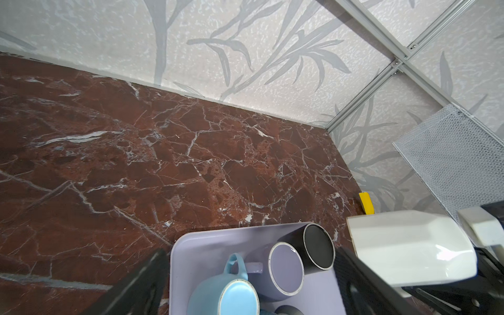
[request] Fingertips: closer than 38 centimeters to the handle at (244, 276)? True or false?
[reply] true
[request] Still short of the mug at (310, 240) after the jaws advance 8 centimeters straight ahead? True or false?
[reply] true
[request] Which way is the mug at (310, 240) from the fingertips, left or right, and how far?
[reply] 11.8 centimeters to the right
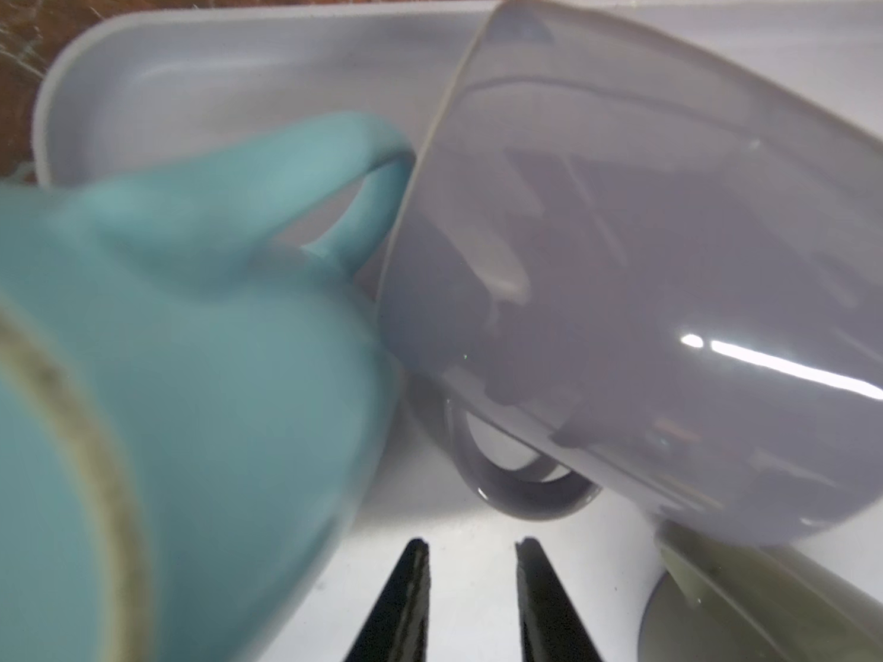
[request] Fingertips: closer than 4 centimeters to the handle at (188, 217)? True or false?
[reply] false
[request] Which way is the mug at (686, 284) from the fingertips, left or right, and how far?
[reply] 3.3 centimeters to the right
